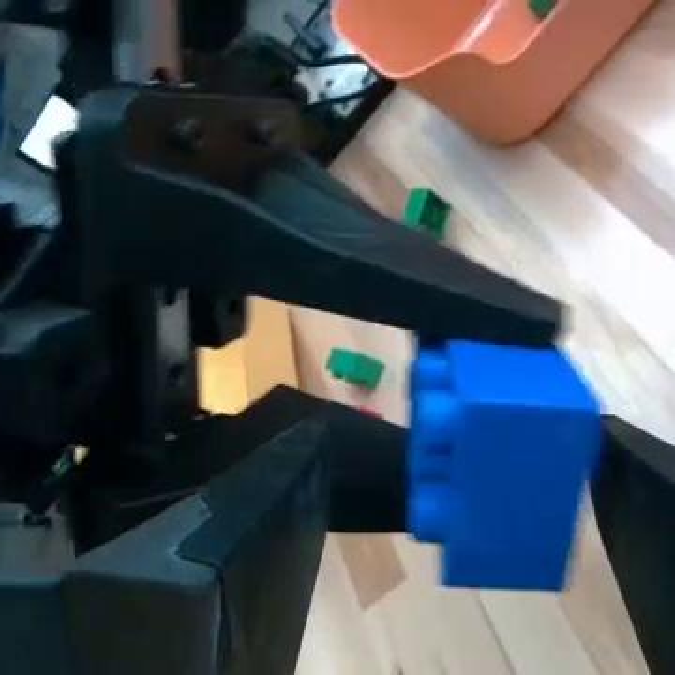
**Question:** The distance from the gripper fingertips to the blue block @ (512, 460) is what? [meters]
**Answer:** 0.025 m

